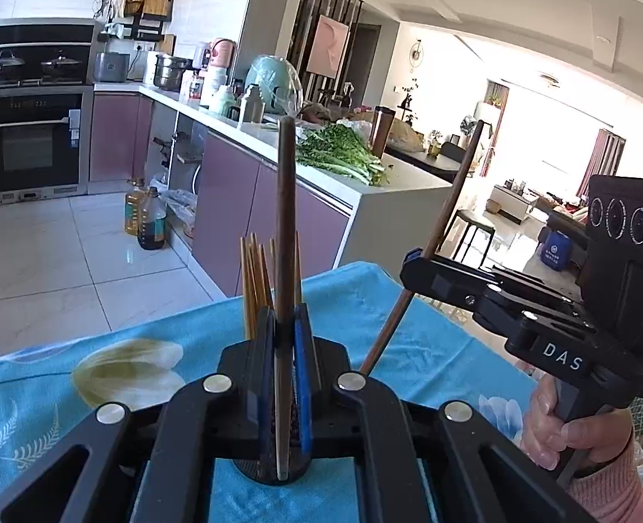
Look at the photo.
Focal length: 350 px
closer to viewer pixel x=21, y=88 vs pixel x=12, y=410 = Pixel x=12, y=410.
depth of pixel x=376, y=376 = 0.44 m.
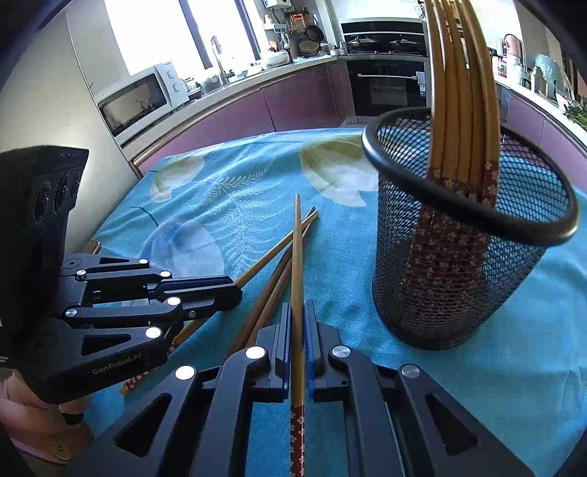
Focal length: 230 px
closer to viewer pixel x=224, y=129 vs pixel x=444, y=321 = Pixel x=444, y=321.
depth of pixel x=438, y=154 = 0.08 m.
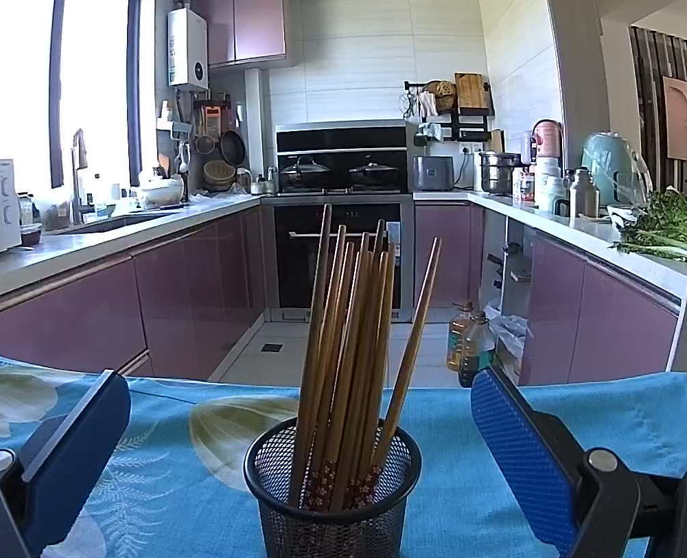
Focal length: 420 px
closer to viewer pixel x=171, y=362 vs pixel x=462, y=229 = Pixel x=171, y=362.
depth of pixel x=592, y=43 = 1.44 m.
